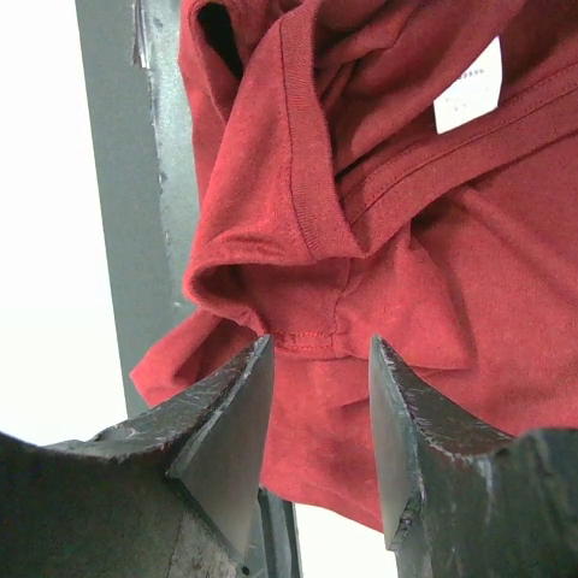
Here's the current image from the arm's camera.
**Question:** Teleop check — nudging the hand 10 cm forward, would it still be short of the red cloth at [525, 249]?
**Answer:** nope

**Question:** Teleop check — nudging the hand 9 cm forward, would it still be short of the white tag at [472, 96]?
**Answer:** yep

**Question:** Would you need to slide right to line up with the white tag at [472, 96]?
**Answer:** yep

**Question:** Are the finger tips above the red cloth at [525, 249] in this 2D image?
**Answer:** nope

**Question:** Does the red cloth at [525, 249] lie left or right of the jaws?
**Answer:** right

